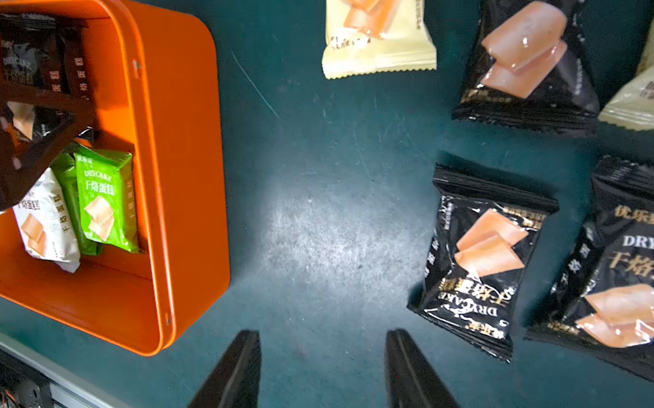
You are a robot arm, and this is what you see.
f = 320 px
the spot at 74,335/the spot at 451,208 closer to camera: The spot at 451,208
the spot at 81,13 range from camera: 7 inches
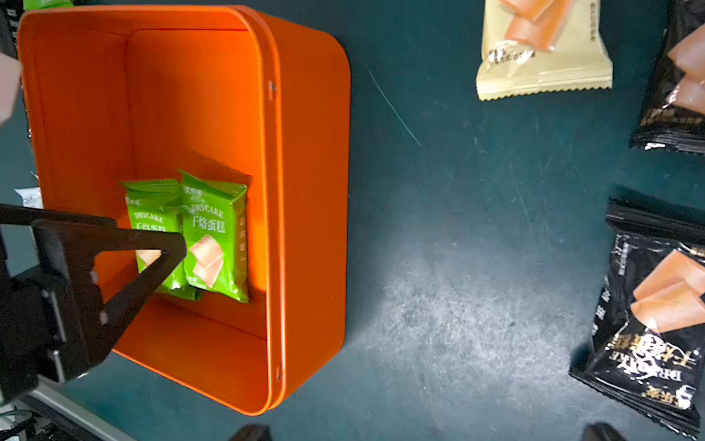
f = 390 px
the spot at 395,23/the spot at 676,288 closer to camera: The spot at 676,288
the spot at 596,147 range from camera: 6 inches
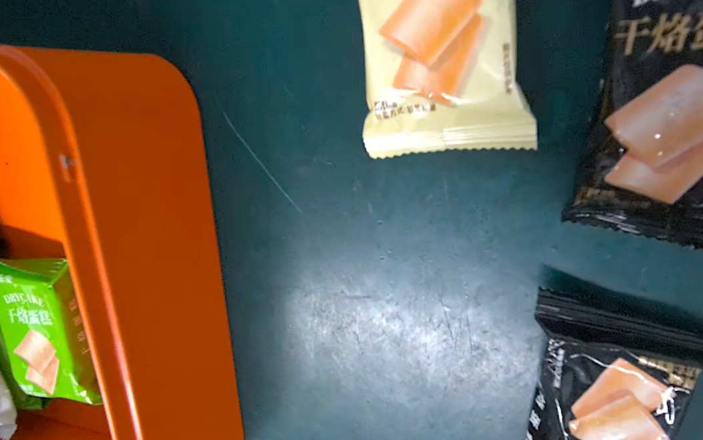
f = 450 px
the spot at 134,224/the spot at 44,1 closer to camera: The spot at 134,224
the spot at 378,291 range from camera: 7 inches
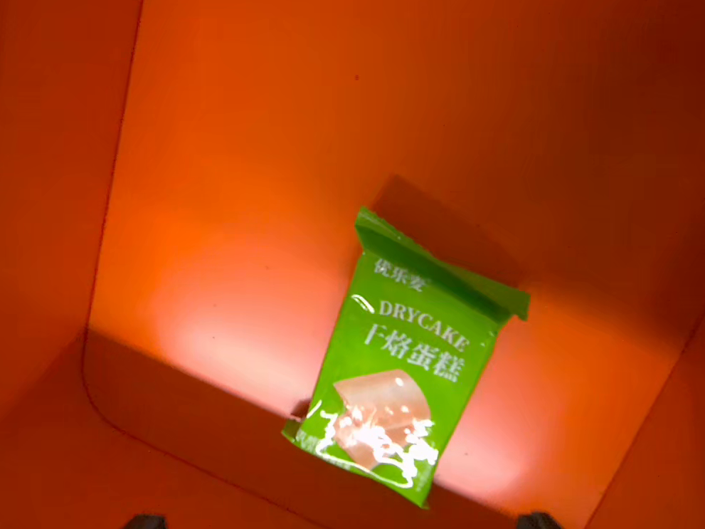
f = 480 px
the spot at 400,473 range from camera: 6 inches
